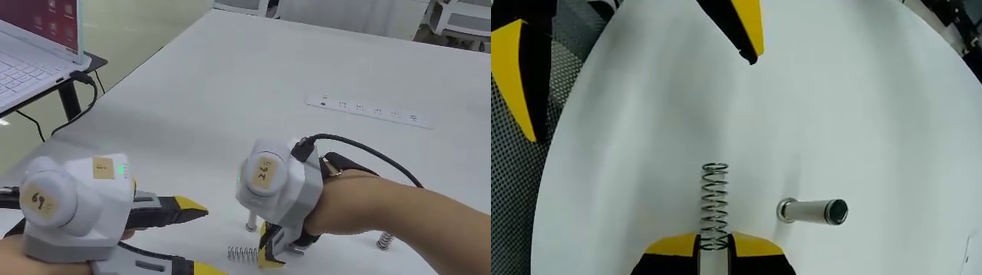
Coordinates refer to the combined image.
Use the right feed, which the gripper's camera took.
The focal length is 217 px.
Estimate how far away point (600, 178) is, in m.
0.132
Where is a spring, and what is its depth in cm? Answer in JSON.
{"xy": [714, 196], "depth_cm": 13.1}
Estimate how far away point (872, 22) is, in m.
0.195
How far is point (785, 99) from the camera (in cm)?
15.2
